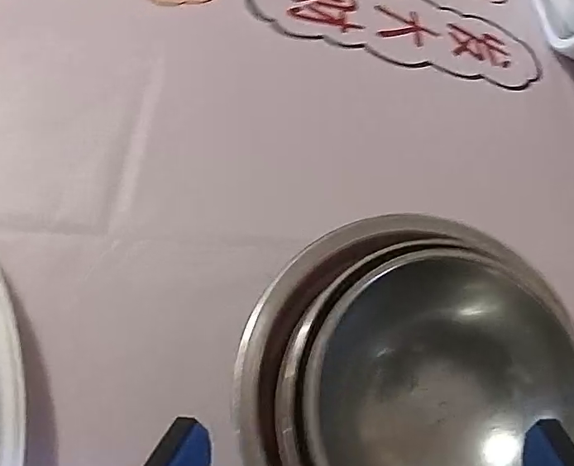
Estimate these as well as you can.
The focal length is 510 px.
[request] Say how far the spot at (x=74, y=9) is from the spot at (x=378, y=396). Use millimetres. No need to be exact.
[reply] 297 mm.
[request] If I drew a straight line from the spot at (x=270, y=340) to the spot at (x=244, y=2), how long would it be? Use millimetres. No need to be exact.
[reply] 245 mm.
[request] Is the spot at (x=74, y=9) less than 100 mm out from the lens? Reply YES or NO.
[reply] NO.
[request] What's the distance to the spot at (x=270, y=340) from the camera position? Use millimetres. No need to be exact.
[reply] 165 mm.
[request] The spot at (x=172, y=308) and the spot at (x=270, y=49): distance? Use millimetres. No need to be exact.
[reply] 170 mm.
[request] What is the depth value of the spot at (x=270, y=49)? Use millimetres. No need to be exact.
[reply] 301 mm.
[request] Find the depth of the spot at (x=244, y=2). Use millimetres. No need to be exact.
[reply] 317 mm.
